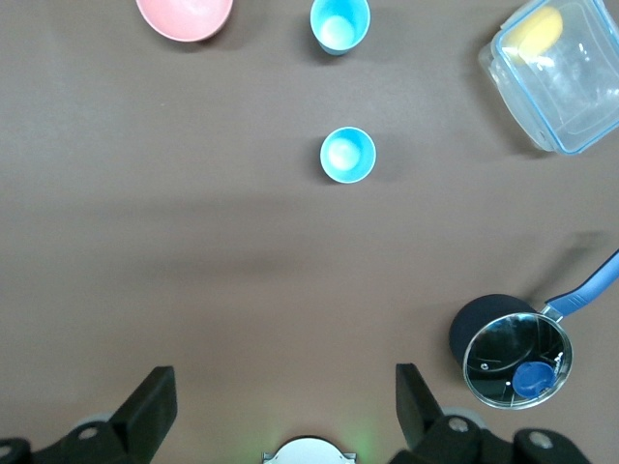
[request] i need the depth for point [199, 59]
A. 57.0cm
B. 38.5cm
C. 25.9cm
D. 17.5cm
[reply] A
[request] Camera-to-point [333, 157] range?
A. 6.4cm
B. 59.4cm
C. 28.3cm
D. 13.5cm
[reply] B
[request] Estimate how far from the lens point [496, 427] is.
A. 302.3cm
B. 71.2cm
C. 146.7cm
[reply] B
[request] Work out how far point [9, 269] is from the camera's viewpoint.
A. 107.8cm
B. 65.9cm
[reply] B
[request] From where this photo was taken, how far away is point [478, 307]?
A. 130.4cm
B. 62.9cm
[reply] B
[request] depth from camera for point [295, 83]
A. 57.7cm
B. 26.4cm
C. 12.1cm
[reply] A
[request] How far is point [246, 252] from me, looking through this camera?
A. 139.5cm
B. 64.1cm
C. 303.5cm
D. 660.3cm
[reply] B
[request] Tell me how far it is between point [199, 59] and point [496, 427].
A. 322.9cm
B. 632.6cm
C. 164.9cm
D. 84.2cm
[reply] D
